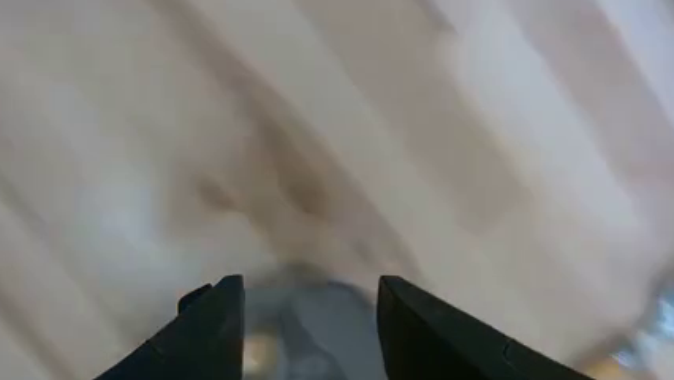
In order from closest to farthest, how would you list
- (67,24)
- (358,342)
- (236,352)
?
(236,352) → (67,24) → (358,342)

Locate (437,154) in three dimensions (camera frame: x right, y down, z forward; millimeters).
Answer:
(52, -19, 283)

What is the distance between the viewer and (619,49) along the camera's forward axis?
29.9cm

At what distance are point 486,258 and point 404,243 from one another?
1.88 inches

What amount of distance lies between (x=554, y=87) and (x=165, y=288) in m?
0.23

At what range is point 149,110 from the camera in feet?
0.83

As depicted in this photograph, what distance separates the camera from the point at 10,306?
243mm

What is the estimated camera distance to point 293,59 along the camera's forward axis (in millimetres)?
265

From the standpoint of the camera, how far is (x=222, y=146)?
0.26m

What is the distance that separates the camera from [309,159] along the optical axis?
270 mm

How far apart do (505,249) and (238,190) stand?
150 millimetres

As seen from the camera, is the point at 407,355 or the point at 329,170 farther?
the point at 329,170

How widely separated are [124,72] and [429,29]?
15.8 centimetres

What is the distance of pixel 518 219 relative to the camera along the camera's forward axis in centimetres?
29.5

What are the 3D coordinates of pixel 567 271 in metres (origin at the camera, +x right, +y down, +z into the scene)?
(0.128, 0.046, 0.303)

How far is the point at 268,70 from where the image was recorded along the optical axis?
262 millimetres

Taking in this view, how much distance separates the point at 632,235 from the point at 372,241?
0.15 m

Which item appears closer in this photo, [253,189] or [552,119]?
[253,189]

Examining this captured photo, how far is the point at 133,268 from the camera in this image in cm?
25.5

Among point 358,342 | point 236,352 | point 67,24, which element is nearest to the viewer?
point 236,352

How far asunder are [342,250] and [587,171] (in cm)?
14.3

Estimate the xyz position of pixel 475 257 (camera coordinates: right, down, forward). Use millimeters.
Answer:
(75, 37, 292)

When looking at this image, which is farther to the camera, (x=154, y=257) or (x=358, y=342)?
(x=358, y=342)
